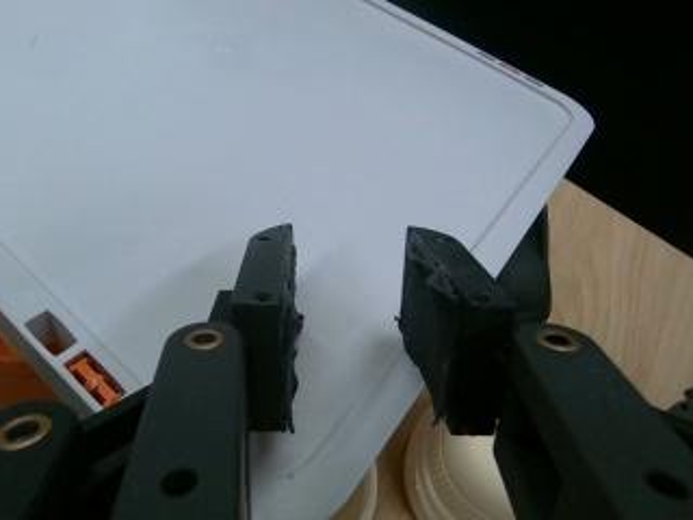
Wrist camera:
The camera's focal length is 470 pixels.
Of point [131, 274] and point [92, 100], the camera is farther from point [92, 100].
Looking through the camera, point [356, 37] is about 21 centimeters away.
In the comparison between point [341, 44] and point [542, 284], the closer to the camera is point [341, 44].
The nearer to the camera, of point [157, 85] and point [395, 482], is point [157, 85].
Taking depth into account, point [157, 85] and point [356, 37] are 10 centimeters apart.
